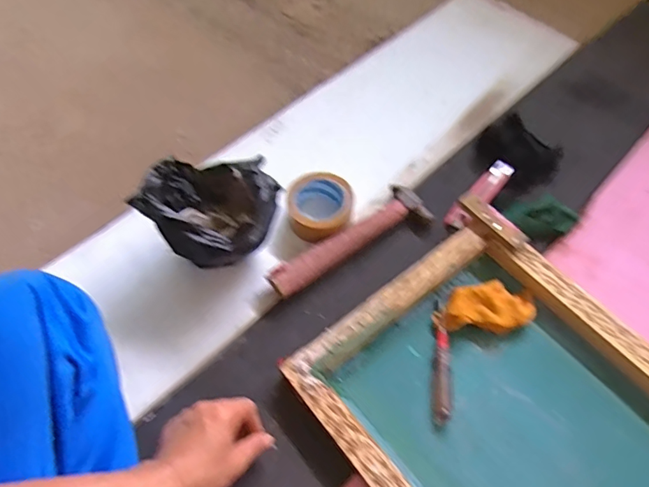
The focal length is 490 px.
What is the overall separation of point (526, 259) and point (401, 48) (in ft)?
1.44

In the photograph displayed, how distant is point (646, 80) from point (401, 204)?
48.1 cm

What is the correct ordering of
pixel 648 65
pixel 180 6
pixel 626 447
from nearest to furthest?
1. pixel 626 447
2. pixel 648 65
3. pixel 180 6

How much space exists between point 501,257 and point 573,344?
0.462 feet

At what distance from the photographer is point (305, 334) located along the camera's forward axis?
2.129 feet

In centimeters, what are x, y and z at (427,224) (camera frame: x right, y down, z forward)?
(15.0, -2.8, 71.5)

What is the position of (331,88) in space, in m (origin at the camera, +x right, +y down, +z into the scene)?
(0.013, -0.272, 0.859)

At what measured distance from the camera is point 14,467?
1.395ft

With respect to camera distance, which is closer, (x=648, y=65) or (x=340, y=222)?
(x=340, y=222)

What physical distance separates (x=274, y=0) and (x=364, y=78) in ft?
0.99

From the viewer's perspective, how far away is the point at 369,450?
549 mm

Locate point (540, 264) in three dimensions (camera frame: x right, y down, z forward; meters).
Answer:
(0.292, 0.029, 0.661)

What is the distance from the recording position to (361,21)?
1.03 m

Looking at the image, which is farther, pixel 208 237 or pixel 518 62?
pixel 518 62

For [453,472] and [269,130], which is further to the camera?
[269,130]

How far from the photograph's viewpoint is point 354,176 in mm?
847

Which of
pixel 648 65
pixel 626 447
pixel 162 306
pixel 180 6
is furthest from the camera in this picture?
pixel 180 6

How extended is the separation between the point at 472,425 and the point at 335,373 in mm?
174

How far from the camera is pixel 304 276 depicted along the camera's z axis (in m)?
0.67

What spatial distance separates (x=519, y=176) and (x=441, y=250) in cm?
20.5

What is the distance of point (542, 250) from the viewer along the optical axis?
2.369 ft

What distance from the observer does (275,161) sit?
2.626 feet

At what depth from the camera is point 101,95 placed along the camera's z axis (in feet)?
2.99
